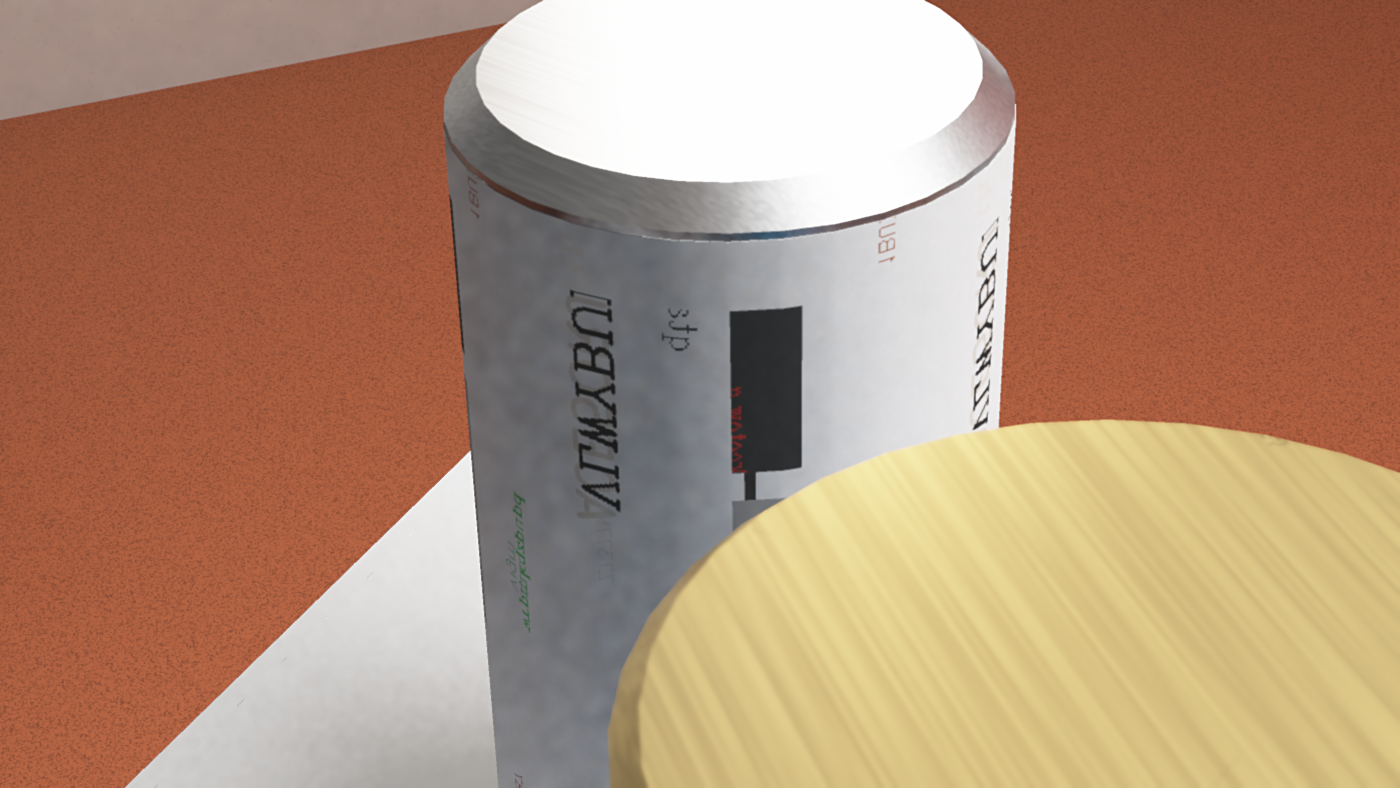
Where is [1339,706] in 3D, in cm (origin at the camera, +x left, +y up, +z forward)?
(-4.0, -1.9, 15.3)

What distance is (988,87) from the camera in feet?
0.913

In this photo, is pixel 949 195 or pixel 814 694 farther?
pixel 949 195

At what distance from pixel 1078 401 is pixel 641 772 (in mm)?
2667

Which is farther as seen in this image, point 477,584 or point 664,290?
point 477,584

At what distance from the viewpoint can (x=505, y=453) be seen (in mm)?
289

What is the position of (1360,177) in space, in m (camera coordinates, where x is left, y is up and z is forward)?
(-0.863, 0.283, 3.219)

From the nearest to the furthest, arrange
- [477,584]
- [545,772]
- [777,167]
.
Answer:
[777,167]
[545,772]
[477,584]

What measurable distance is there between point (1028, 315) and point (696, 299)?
106.66 inches

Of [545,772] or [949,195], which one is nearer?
[949,195]

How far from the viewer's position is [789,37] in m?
0.288

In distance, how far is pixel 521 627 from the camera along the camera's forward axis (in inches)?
11.90

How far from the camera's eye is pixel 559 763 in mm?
308

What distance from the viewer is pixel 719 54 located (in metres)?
0.285

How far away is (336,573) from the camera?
2.535m

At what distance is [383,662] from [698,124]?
5.71 inches

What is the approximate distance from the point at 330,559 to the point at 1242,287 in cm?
116.7

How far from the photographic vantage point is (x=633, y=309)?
10.41 inches

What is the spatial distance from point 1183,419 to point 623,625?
2518 mm

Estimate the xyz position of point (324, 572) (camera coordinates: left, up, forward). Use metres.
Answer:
(0.387, -0.184, 2.537)

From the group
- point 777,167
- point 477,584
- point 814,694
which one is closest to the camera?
point 814,694

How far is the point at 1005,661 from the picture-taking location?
0.515ft

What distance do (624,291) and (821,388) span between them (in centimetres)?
2.4
